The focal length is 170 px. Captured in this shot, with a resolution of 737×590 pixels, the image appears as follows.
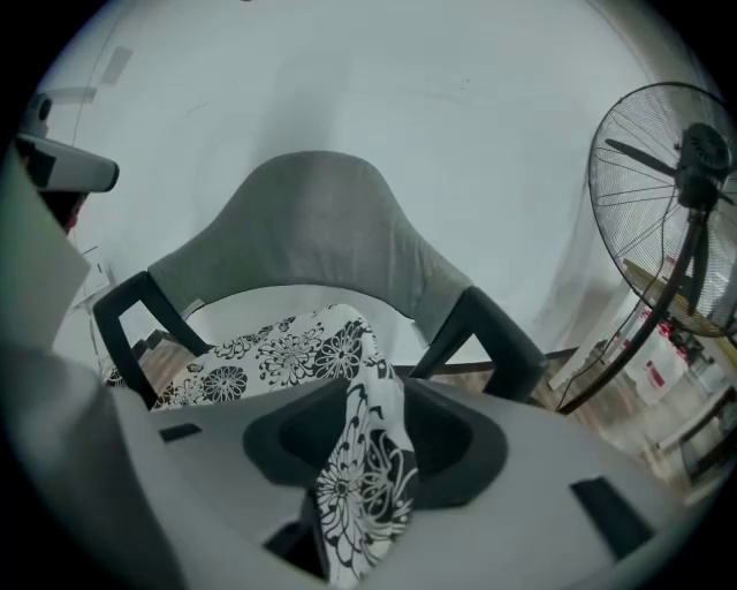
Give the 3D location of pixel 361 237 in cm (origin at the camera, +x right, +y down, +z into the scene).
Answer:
(-2.1, -10.7, 31.8)

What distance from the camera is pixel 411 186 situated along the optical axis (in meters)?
0.366

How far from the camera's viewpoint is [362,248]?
12.77 inches

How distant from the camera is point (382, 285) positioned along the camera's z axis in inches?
12.75

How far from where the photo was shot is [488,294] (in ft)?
1.739

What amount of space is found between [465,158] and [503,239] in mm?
251

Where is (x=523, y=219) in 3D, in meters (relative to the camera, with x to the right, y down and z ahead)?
(0.438, -0.218, 0.389)

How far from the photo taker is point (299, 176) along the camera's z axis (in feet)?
0.922

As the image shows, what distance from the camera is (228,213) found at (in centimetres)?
25.7

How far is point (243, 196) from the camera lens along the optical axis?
0.259 meters

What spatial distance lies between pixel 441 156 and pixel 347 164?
0.729 feet

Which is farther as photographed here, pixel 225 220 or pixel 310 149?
pixel 310 149

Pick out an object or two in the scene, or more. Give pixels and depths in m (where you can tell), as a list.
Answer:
- chair [312,231]: 0.320 m
- cushion [369,461]

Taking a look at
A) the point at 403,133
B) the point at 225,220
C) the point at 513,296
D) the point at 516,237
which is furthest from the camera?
the point at 513,296

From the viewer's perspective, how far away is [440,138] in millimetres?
302

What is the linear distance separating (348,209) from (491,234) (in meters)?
0.396

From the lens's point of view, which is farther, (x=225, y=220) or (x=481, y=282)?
(x=481, y=282)

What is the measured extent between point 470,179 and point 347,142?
30.3 centimetres
